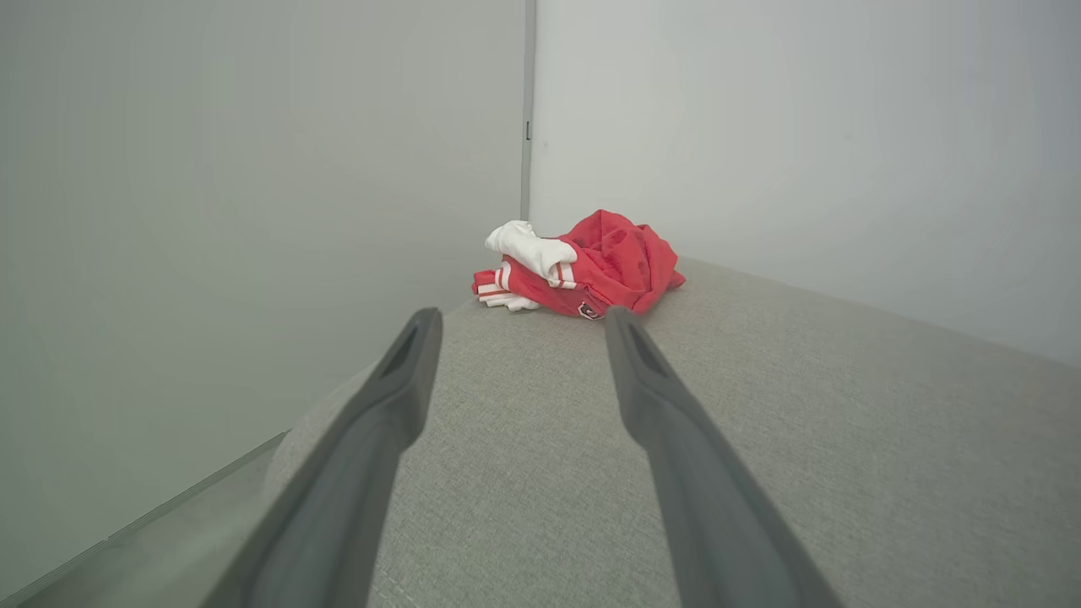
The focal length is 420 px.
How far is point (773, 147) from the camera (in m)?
0.642
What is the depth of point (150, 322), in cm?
43.6
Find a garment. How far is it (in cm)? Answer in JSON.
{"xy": [587, 271], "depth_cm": 38.1}
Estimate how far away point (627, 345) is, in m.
0.091
